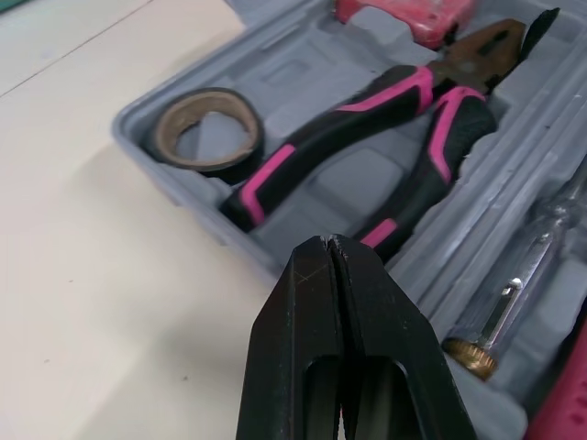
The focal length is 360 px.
the tape roll located at (204, 128) z distance from camera = 14 centimeters
camera depth of the pink-handled pliers located at (373, 115) = 14 centimeters
more distant: the spot at pixel (246, 249) or the spot at pixel (238, 46) = the spot at pixel (238, 46)
closest to lens, the spot at pixel (537, 292) or the spot at pixel (389, 152) = the spot at pixel (537, 292)
the spot at pixel (217, 255) range from camera = 12 centimeters
